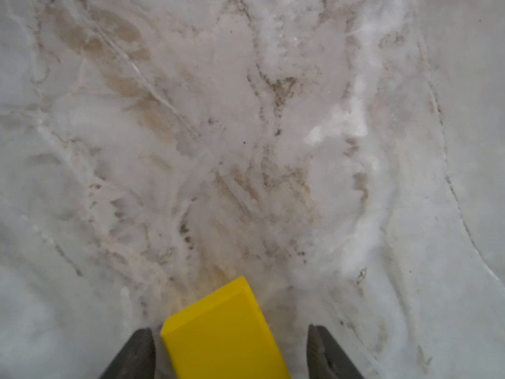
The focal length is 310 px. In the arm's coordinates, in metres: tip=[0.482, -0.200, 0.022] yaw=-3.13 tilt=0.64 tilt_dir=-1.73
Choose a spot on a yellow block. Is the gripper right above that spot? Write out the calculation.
Yellow block: pixel (219, 342)
Going straight down, the gripper lands at: (231, 351)
Gap right in the image ~ -0.005 m
Gap up in the image ~ 0.004 m
Image right, in the arm's axes = (cos(yaw), sin(yaw)) = (cos(-3.13), sin(-3.13)) = (-1.000, -0.012)
Image up, in the arm's axes = (-sin(yaw), cos(yaw)) = (0.012, -1.000)
Move = gap right * image right + gap up * image up = -0.005 * (-1.000, -0.012) + 0.004 * (0.012, -1.000) = (0.005, -0.004) m
New position = tip + move = (0.482, -0.200) + (0.005, -0.004) = (0.487, -0.204) m
Length of the move = sqrt(0.005**2 + (-0.004)**2) = 0.006 m
Lined up (within 0.02 m)? 0.006 < 0.02, so yes
